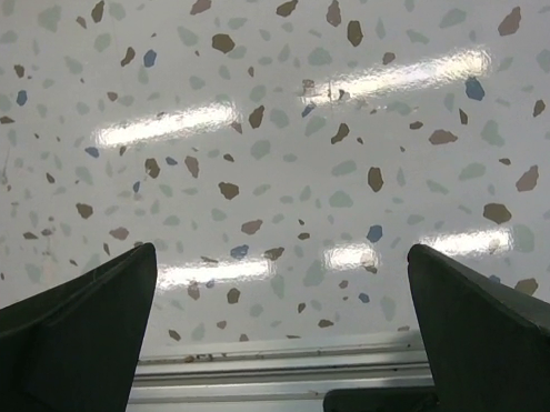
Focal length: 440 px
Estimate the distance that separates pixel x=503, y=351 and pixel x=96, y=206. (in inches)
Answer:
16.1 inches.
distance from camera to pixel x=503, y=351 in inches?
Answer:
3.3 inches.
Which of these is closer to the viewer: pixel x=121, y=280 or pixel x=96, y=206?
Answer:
Pixel x=121, y=280.
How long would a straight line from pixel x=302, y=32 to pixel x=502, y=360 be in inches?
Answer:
12.8 inches.
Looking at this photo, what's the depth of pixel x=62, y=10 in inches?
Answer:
16.2 inches.
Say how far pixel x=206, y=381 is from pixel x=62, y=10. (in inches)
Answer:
14.9 inches.
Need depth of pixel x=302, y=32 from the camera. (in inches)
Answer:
14.1 inches.
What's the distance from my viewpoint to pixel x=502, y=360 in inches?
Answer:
3.3 inches.
